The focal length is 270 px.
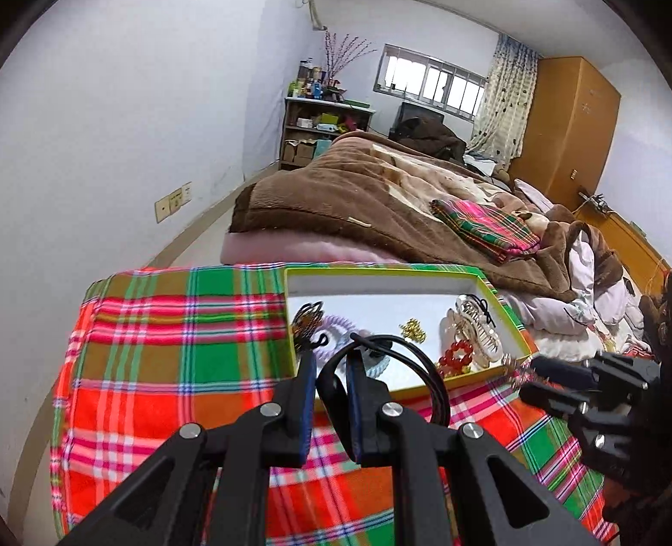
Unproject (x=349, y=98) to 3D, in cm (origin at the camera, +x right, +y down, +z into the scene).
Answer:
(13.5, -165.4, 211.0)

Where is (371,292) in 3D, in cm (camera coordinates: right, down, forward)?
(4.4, 2.4, 32.6)

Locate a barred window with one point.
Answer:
(433, 82)

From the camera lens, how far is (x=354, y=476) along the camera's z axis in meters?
0.16

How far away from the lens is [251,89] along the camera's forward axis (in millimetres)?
1261

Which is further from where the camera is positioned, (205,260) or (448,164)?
(448,164)

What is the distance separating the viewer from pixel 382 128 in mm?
2234

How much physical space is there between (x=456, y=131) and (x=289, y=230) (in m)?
2.50

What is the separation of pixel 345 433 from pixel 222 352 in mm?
161

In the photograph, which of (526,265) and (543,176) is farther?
(543,176)

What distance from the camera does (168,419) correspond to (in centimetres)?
15.6

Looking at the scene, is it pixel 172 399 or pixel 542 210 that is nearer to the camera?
pixel 172 399

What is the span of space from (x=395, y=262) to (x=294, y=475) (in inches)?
14.13

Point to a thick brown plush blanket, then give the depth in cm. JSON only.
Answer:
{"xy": [355, 200], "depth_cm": 50.4}

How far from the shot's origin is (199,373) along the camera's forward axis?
19.8 cm

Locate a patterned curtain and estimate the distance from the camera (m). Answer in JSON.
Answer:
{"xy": [504, 97], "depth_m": 1.704}

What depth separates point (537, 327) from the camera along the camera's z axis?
49.4 cm

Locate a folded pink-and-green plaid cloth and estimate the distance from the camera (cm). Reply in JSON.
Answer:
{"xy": [484, 228], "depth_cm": 65.9}

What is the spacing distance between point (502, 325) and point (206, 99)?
133.4cm

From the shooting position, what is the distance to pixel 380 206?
53.8cm

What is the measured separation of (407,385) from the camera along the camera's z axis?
22.8 centimetres

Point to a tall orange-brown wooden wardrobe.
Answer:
(566, 123)
